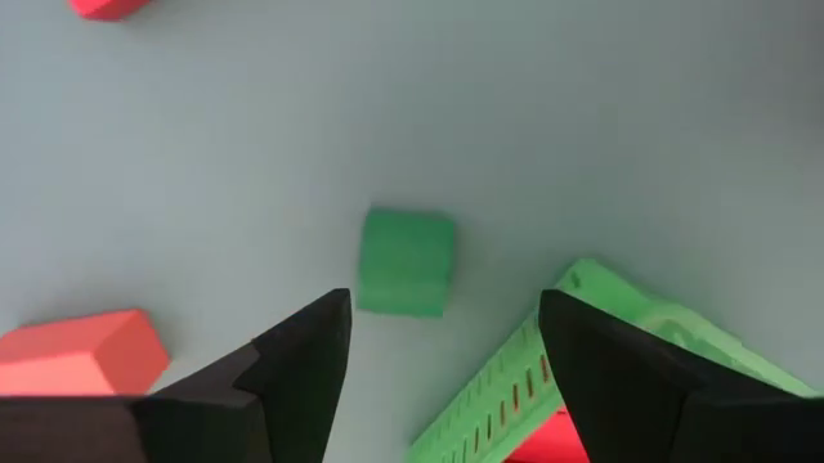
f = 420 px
**Could a parallel gripper set to 50 mm close around the green block at (x=407, y=239)? Reply YES or NO.**
YES.

**Find the depth of the green block at (x=407, y=239).**
~137 mm.

**Tell me the distance from the viewpoint to the green basket at (x=507, y=400).**
~144 mm.

**Report the point-to-point distance between the green block at (x=407, y=239) and the red block at (x=90, y=355).**
~118 mm.

